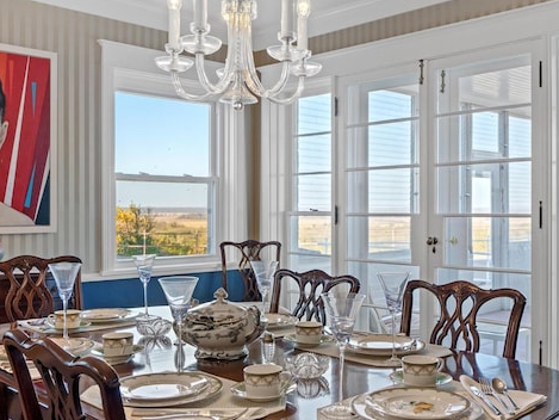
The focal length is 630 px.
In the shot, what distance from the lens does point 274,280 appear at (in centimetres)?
296

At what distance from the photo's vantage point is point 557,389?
5.05 feet

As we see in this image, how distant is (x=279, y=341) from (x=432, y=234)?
6.15 feet

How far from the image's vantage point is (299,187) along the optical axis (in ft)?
15.5

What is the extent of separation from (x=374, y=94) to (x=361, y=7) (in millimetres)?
568

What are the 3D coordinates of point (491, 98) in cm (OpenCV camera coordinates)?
(121, -63, 350)

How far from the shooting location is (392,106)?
4.01 m

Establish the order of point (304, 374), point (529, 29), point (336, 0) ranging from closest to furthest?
1. point (304, 374)
2. point (529, 29)
3. point (336, 0)

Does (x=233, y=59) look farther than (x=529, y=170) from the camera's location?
No

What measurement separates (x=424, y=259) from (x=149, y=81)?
221 cm

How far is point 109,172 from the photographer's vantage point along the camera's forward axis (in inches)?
162

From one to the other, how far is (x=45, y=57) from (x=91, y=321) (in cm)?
205

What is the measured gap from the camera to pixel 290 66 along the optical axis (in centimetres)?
289

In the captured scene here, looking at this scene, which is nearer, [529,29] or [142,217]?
[529,29]

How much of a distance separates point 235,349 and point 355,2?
2.86 meters

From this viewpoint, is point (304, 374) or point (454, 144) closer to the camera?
point (304, 374)

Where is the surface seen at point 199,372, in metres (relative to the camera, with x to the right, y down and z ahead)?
(-0.21, 0.43, 1.69)

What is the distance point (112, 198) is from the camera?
4.16 m

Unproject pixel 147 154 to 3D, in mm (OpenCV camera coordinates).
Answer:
(-913, -384, 4411)

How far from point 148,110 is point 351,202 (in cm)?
154

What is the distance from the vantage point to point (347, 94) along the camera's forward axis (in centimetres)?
426

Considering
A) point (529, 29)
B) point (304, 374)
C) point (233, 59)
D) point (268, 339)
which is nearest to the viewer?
point (304, 374)

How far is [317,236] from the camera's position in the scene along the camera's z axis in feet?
15.0
